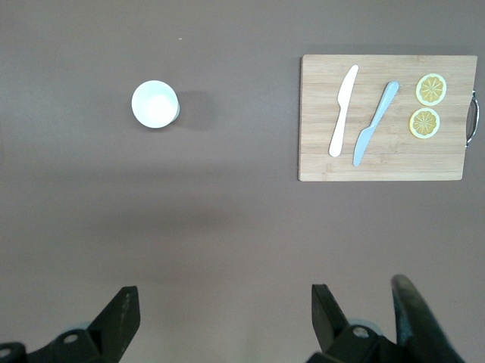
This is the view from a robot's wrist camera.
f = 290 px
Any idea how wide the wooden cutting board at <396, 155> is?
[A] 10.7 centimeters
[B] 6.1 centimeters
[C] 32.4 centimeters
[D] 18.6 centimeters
C
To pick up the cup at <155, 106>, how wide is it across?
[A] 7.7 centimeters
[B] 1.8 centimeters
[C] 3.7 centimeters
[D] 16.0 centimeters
A
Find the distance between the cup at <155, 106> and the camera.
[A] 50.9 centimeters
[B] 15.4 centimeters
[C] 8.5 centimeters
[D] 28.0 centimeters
A
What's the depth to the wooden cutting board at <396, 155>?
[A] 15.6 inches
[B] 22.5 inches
B
